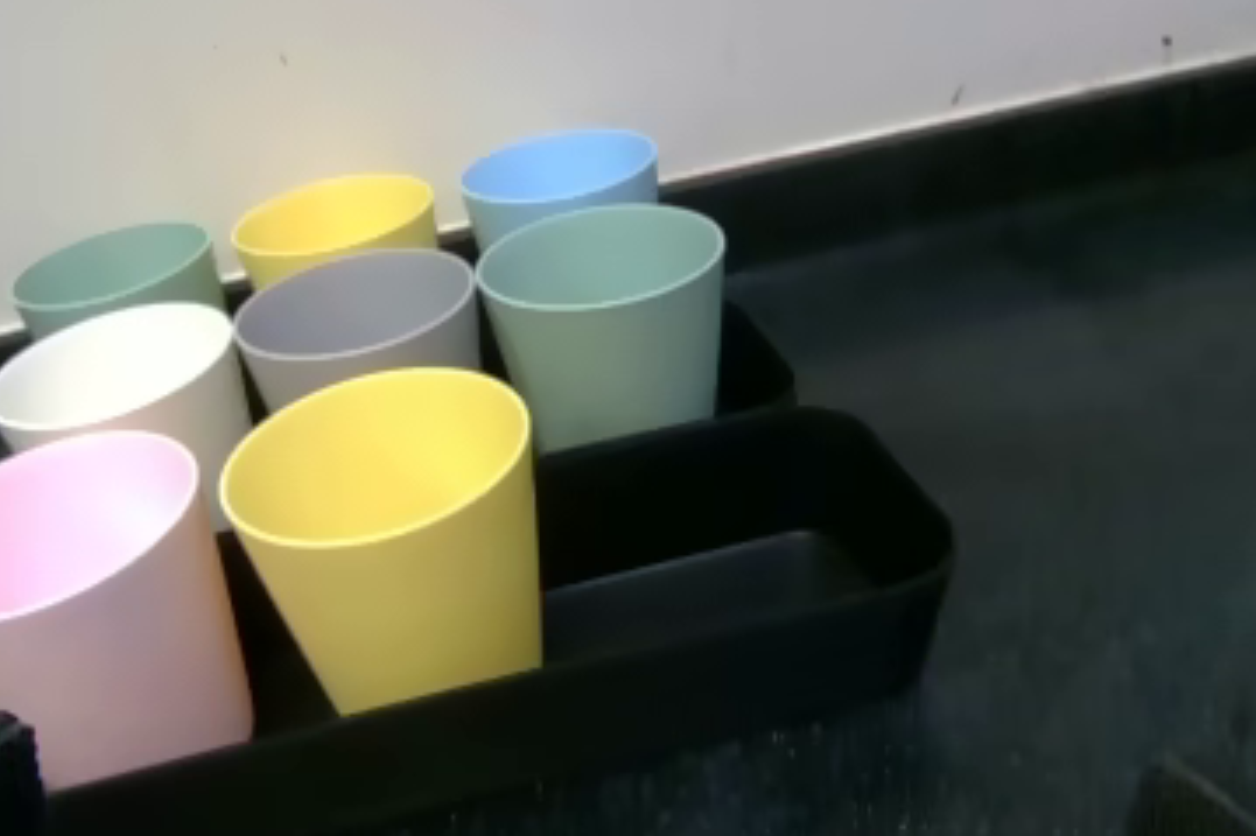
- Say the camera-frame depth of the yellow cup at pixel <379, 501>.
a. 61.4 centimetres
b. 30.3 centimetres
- b
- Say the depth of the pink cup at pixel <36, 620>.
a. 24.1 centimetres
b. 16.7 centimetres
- a
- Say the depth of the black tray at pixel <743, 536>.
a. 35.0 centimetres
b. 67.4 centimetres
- a
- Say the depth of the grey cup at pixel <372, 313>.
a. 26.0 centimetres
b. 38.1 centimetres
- b
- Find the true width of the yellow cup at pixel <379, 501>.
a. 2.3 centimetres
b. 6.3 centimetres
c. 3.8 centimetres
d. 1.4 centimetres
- b
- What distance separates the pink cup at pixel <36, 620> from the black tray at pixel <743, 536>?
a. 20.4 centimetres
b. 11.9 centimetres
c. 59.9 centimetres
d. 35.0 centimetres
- a
